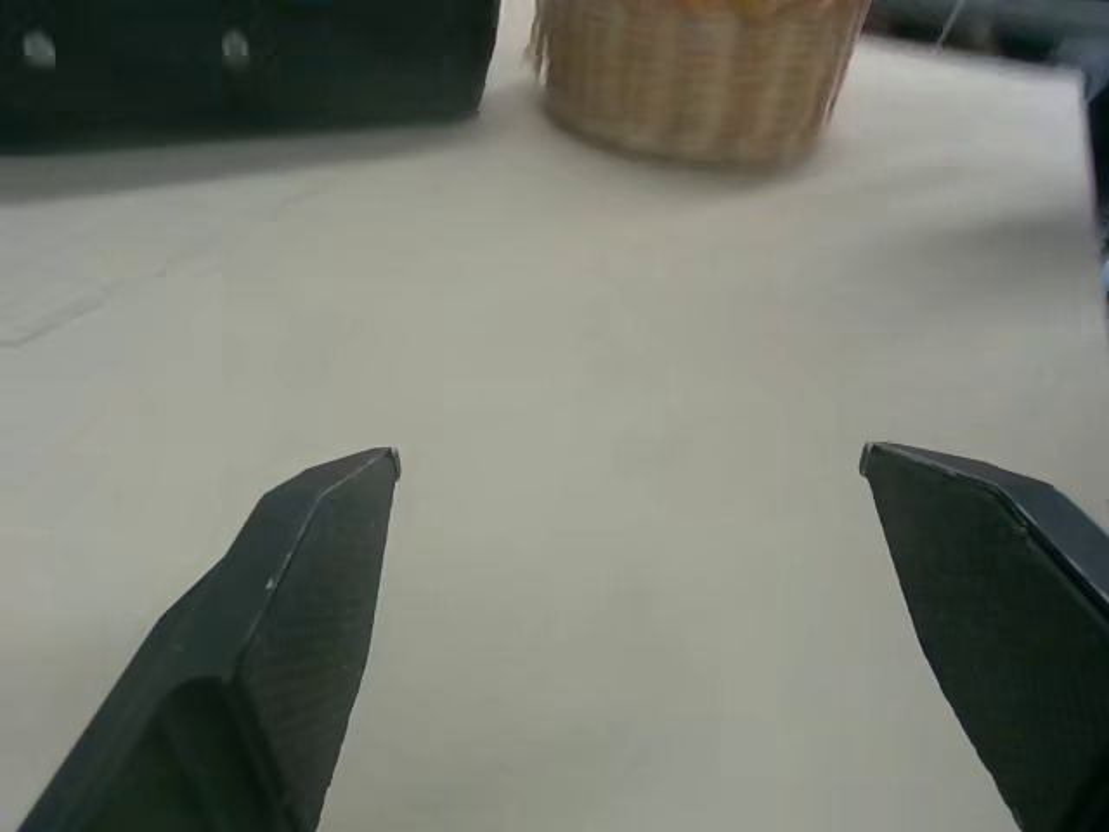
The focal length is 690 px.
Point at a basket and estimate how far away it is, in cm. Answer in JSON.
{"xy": [702, 89], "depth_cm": 39.5}
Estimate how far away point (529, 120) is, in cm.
47.3
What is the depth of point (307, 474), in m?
0.08
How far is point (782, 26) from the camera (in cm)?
36.7
